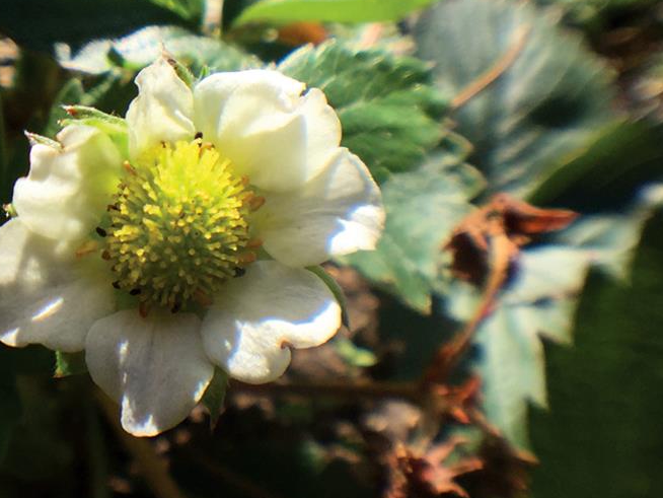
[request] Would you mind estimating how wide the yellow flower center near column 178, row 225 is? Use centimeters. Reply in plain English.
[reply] About 1.0 centimeters across.
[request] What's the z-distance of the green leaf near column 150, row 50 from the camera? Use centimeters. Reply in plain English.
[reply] Depth: 10.5 centimeters.
